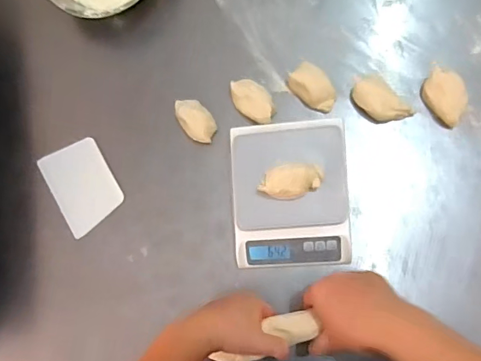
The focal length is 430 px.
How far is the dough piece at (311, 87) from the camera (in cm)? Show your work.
Endpoints: (294, 68), (333, 107)
Physical span ≈ 7.2 cm
Apparent span = √((333 − 294)² + (107 − 68)²) = 55 px
Distance = focal length × physical span ÷ apparent span = 430 × 7.2 ÷ 55 = 56.3 cm
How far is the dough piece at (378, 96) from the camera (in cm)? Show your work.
Endpoints: (358, 77), (400, 120)
Physical span ≈ 7.7 cm
Apparent span = √((400 − 358)² + (120 − 77)²) = 60 px
Distance = focal length × physical span ÷ apparent span = 430 × 7.7 ÷ 60 = 55.2 cm
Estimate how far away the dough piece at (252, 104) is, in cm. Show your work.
Endpoints: (252, 80), (252, 123)
Physical span ≈ 5.8 cm
Apparent span = 123 − 80 = 43 px
Distance = focal length × physical span ÷ apparent span = 430 × 5.8 ÷ 43 = 58.0 cm
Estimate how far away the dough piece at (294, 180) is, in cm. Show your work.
Endpoints: (260, 182), (321, 182)
Physical span ≈ 7.7 cm
Apparent span = 321 − 260 = 61 px
Distance = focal length × physical span ÷ apparent span = 430 × 7.7 ÷ 61 = 54.3 cm
